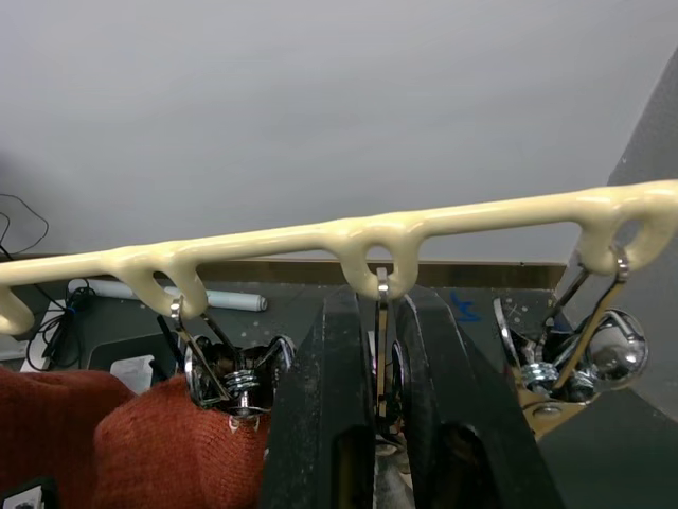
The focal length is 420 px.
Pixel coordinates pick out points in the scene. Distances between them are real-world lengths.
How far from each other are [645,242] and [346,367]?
6.3 cm

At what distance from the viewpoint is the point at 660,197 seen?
0.242 ft

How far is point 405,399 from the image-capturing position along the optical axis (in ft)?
0.247

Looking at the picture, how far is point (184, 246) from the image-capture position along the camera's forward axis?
0.278ft

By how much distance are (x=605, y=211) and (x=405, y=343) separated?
4.4cm

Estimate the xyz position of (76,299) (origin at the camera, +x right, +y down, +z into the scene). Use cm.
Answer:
(-68.2, 11.5, 103.7)

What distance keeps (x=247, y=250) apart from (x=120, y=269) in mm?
29

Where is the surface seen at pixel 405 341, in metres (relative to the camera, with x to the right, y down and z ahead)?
(0.012, 0.017, 0.079)

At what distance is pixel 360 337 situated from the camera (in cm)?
7.3

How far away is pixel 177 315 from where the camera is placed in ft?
0.297

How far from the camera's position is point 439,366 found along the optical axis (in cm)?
6.6

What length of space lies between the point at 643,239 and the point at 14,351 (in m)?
1.237

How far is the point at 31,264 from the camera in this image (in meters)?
0.091

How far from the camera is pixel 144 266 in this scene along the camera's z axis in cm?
8.5

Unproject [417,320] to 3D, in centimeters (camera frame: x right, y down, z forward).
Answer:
(1.4, 1.2, 7.6)

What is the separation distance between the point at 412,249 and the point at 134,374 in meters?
0.960

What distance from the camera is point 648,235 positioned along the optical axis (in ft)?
0.258
